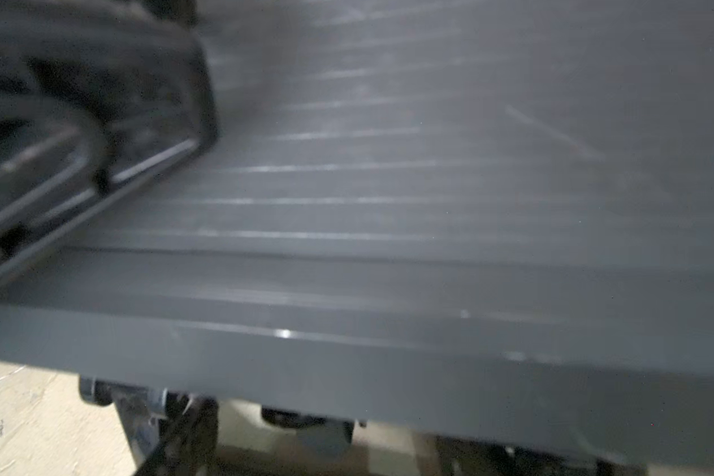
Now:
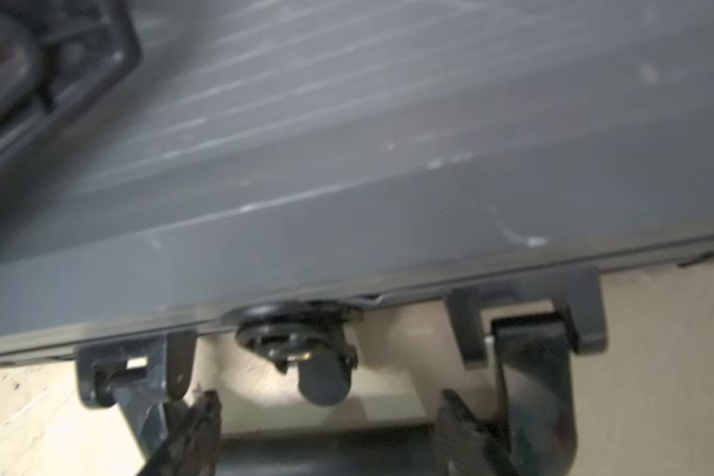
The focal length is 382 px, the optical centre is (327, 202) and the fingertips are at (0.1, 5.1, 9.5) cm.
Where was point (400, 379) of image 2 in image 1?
[403, 438]
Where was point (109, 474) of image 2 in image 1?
[99, 449]
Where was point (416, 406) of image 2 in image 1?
[416, 473]
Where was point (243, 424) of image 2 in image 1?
[236, 439]
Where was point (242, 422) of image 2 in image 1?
[236, 436]
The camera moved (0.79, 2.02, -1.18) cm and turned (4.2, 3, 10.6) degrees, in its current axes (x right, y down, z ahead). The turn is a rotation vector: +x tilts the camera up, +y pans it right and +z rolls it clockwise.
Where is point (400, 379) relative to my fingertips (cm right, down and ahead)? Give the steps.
In image 1: (403, 438)
Lens distortion: small
Corrected for the turn = (403, 438) rotated by (-4.2, -3, -10.6) degrees = (432, 458)
Shift in y = 458 - 379 = 79 px
Pixels from centre = 458 - 202 = 256 px
Depth = (focal length * move down - pixels from centre * move ahead) / shift = (382 * 2.02 - 256 * (-1.18)) / 79 = (771.64 - (-302.08)) / 79 = 1073.72 / 79 = 13.6 cm
Right of the camera: about 2.6 cm
Down from the camera: about 5.8 cm
From the fingertips = (right, down, depth) - fingertips = (2.6, 5.8, 13.6) - (0.1, 5.1, 9.5) = (2.5, 0.7, 4.1) cm
Would the fingertips close on that exact spot? no
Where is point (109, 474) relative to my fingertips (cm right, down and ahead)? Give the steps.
In image 1: (99, 449)
Lens distortion: small
Corrected for the turn = (99, 449) rotated by (-4.2, -3, -10.6) degrees = (114, 544)
Shift in y = 544 - 474 = 70 px
Pixels from centre = 544 - 202 = 342 px
Depth = (focal length * move down - pixels from centre * move ahead) / shift = (382 * 2.02 - 342 * (-1.18)) / 70 = (771.64 - (-403.56)) / 70 = 1175.2 / 70 = 16.8 cm
Right of the camera: about -9.6 cm
Down from the camera: about 11.2 cm
From the fingertips = (right, down, depth) - fingertips = (-9.6, 11.2, 16.8) - (0.1, 5.1, 9.5) = (-9.7, 6.1, 7.3) cm
Would the fingertips close on that exact spot? no
